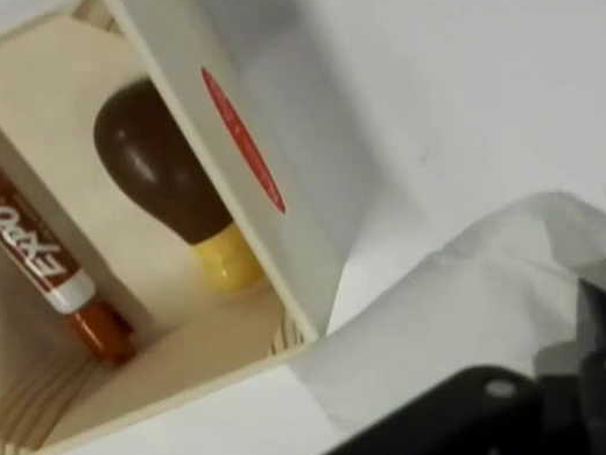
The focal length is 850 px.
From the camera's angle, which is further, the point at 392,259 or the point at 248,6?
the point at 392,259

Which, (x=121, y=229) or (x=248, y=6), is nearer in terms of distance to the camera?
(x=248, y=6)

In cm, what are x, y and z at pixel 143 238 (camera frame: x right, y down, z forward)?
(-6.0, 0.4, 34.8)

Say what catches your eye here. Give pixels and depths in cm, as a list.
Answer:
- marker [4,211]: 34.2 cm
- tan box [307,251]: 31.1 cm
- paper towel [474,294]: 16.3 cm

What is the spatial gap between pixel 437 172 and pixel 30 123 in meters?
0.15

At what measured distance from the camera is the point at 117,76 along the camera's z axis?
1.075ft

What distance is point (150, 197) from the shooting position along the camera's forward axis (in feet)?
1.03

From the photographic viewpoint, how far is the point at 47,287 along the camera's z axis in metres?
0.34

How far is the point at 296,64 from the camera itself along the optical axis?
316 mm

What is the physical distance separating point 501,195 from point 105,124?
0.473 feet

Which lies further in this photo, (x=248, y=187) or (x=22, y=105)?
(x=22, y=105)

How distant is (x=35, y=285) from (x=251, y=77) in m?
0.11

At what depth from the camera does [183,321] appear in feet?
1.17

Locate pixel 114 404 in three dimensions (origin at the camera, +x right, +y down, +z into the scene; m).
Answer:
(-0.064, 0.061, 0.317)

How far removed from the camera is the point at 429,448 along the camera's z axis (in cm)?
10.5

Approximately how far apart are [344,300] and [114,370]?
92mm

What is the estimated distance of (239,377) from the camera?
289mm

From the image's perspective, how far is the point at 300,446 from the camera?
0.39 meters
